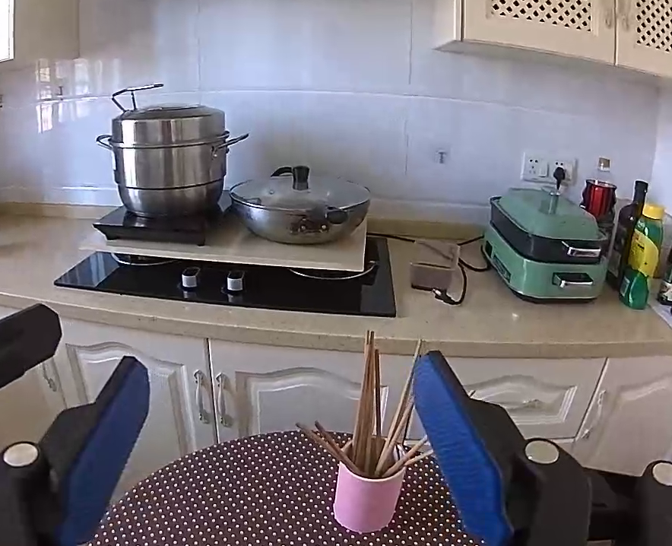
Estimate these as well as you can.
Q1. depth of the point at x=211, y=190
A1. about 104.1 centimetres

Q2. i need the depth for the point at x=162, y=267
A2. about 103.9 centimetres

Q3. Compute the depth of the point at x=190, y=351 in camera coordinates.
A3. about 87.5 centimetres

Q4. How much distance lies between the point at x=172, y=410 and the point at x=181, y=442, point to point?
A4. about 9.9 centimetres

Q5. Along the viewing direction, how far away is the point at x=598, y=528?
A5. about 6.7 centimetres

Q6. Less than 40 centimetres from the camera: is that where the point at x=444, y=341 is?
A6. no

